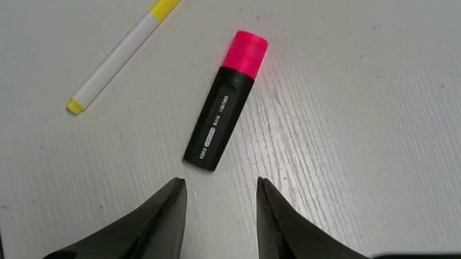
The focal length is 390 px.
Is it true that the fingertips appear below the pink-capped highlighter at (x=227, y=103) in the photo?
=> Yes.
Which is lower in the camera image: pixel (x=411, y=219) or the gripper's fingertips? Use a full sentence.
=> In the camera image, pixel (x=411, y=219) appears lower than the gripper's fingertips.
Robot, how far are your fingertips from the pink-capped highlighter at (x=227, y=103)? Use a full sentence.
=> From the end effector fingertips to the pink-capped highlighter at (x=227, y=103) it is 13.1 cm.
